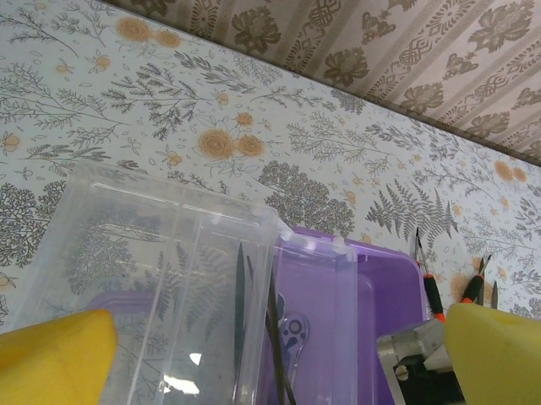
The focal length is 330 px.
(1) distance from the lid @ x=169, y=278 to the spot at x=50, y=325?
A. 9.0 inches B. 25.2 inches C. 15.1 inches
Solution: A. 9.0 inches
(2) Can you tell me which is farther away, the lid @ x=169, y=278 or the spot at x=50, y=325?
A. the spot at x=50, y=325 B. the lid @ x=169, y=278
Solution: B. the lid @ x=169, y=278
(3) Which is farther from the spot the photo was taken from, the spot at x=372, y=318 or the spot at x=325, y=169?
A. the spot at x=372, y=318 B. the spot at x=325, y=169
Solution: B. the spot at x=325, y=169
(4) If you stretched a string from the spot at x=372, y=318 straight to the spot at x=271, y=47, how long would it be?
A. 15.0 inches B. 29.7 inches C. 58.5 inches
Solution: A. 15.0 inches
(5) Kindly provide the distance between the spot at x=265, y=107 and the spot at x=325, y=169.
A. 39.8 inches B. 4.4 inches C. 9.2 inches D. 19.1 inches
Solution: B. 4.4 inches
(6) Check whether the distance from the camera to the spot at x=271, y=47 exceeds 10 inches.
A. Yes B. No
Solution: A. Yes
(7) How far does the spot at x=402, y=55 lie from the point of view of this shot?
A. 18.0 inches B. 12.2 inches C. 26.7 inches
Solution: A. 18.0 inches
